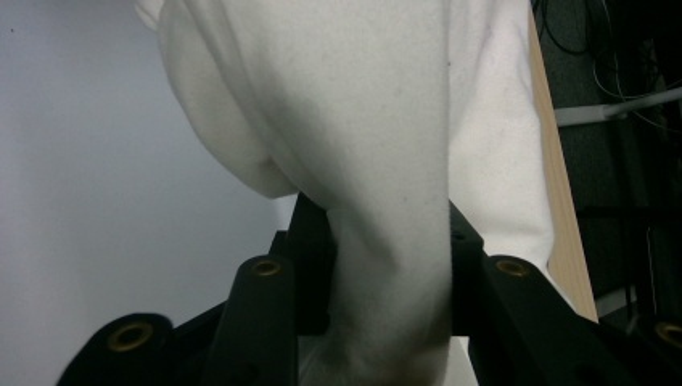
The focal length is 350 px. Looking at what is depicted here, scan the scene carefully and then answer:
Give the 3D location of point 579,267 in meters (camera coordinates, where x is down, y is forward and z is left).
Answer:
(0.083, 0.382, -0.264)

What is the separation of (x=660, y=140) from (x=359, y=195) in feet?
6.35

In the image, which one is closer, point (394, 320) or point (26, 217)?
point (394, 320)

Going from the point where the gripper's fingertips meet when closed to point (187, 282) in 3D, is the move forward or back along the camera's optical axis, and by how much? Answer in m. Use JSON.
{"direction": "forward", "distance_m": 0.113}

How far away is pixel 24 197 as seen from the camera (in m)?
0.20

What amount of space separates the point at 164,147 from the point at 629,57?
1884 mm

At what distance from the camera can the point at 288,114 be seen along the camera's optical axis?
0.227 feet

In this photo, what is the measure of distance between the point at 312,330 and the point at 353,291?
0.01m

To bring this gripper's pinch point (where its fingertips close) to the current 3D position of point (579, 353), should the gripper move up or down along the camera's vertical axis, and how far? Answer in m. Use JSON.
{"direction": "down", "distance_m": 0.017}

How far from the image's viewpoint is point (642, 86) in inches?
57.40

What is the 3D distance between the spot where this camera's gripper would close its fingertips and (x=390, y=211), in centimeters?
4.5

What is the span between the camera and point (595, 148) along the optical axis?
1.39m

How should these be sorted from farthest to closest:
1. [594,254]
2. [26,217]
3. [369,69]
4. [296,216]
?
[594,254]
[26,217]
[296,216]
[369,69]

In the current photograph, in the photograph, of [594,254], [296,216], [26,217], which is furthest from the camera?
[594,254]

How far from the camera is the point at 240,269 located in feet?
0.23

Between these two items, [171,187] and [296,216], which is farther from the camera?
[171,187]

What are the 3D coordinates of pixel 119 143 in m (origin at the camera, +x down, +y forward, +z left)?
(-0.030, 0.217, 0.138)

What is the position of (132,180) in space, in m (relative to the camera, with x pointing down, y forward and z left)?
(-0.007, 0.218, 0.130)

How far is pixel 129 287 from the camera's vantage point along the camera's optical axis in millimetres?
213

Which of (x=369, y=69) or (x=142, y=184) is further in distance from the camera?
(x=142, y=184)

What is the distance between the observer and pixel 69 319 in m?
0.20

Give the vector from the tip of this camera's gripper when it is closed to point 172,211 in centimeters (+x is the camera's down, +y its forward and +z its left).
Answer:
(0.6, 11.3, 11.7)

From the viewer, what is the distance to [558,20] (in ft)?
4.40

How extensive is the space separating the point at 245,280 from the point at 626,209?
1310 millimetres

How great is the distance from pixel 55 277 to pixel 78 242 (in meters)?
0.02

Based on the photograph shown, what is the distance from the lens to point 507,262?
2.90 inches

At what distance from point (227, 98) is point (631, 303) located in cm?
176.2
